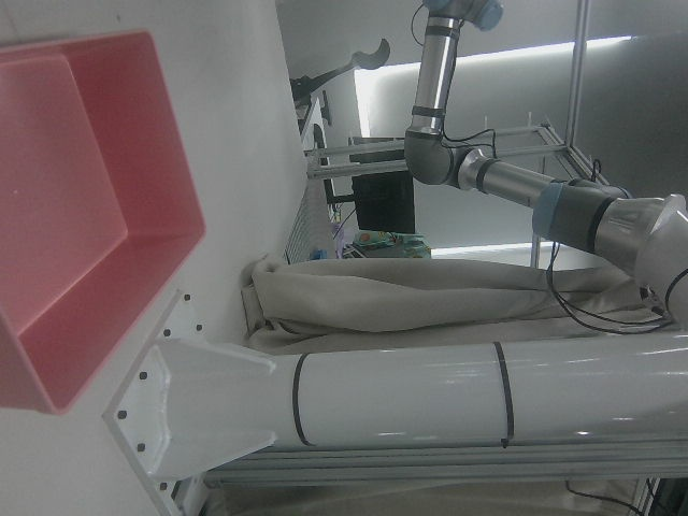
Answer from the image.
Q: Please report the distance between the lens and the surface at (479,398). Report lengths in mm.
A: 602 mm
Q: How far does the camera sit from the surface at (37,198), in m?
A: 0.480 m
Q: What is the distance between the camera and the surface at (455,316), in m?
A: 1.019 m
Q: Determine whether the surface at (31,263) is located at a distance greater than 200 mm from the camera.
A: yes
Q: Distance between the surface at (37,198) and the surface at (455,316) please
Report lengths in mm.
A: 773 mm
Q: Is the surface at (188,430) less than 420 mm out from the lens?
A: no
